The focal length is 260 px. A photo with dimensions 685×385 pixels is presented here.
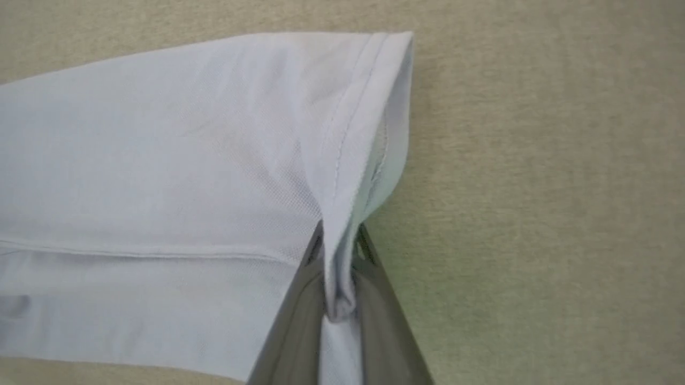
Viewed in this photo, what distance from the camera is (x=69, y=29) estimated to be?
6.71 inches

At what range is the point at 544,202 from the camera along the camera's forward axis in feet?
0.380

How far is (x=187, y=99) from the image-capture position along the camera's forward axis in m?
0.142

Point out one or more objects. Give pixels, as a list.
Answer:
- hem (368,107)

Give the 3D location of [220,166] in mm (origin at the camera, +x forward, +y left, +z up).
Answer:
(135, 61, 13)

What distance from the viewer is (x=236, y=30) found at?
0.145m

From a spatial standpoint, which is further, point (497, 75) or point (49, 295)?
point (49, 295)

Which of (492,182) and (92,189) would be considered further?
(92,189)

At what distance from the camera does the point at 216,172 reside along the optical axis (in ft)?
0.443

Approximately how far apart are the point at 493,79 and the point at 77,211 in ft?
0.784

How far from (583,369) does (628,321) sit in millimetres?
29

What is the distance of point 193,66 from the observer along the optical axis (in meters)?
0.140

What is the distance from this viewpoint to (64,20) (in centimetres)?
17.3

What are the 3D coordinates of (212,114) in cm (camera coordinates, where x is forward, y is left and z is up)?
(14.0, 6.8, 4.1)

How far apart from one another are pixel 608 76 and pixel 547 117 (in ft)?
0.117

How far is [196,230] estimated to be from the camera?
0.133m

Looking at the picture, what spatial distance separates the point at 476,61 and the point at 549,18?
0.042 metres
